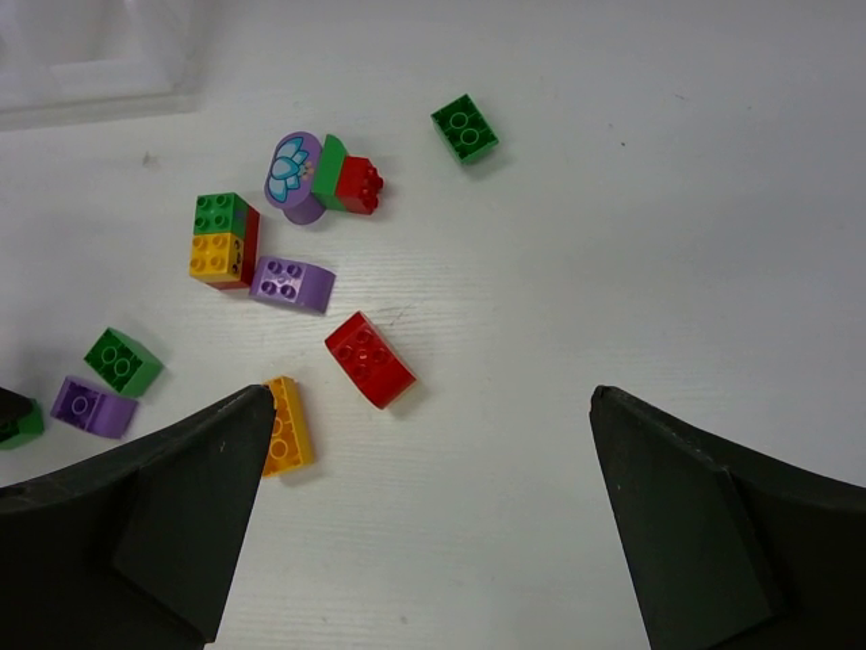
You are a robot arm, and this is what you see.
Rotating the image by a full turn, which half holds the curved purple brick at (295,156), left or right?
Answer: left
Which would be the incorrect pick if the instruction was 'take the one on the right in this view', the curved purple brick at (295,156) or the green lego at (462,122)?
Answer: the curved purple brick
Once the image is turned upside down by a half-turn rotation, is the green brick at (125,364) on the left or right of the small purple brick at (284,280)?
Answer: right
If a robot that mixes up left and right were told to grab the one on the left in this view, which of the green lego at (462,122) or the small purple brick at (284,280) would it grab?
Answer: the green lego
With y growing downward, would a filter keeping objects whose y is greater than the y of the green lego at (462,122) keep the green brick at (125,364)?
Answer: yes
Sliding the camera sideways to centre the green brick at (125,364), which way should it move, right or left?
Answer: left
